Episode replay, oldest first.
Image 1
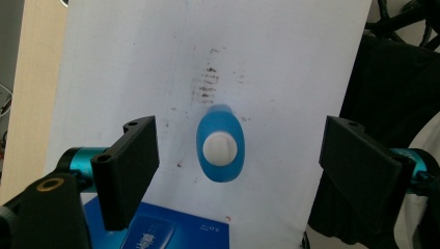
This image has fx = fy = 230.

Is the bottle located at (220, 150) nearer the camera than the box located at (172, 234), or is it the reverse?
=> the bottle
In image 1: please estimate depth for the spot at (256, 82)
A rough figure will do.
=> approx. 0.40 meters
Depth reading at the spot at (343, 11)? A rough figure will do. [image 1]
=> approx. 0.38 meters
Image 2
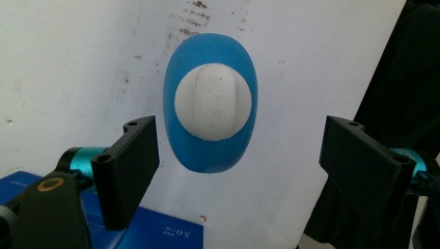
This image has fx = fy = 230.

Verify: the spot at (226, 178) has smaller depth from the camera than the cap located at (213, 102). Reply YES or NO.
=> NO
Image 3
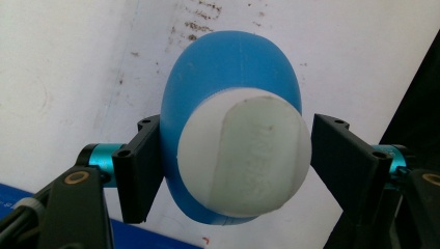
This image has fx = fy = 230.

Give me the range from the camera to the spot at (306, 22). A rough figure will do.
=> approx. 0.23 meters
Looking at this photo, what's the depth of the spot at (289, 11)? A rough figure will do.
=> approx. 0.23 meters
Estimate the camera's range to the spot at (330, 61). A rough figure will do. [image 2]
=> approx. 0.29 meters
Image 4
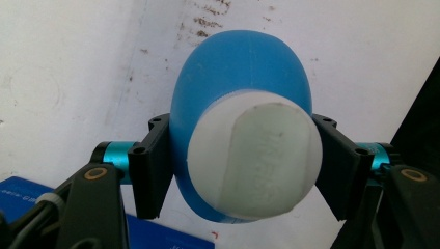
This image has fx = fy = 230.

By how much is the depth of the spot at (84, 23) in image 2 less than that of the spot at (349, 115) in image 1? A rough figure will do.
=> 0.19 meters
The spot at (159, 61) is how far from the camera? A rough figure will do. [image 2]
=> approx. 0.27 meters
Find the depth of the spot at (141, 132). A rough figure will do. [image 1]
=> approx. 0.09 meters
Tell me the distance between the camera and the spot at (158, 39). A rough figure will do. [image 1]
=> approx. 0.39 meters
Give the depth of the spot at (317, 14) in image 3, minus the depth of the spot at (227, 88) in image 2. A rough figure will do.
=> 0.14 meters
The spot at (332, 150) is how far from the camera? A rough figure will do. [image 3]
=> approx. 0.09 meters
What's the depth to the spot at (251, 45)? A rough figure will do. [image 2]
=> approx. 0.28 meters
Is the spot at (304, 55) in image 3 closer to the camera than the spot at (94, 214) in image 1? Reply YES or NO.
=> YES
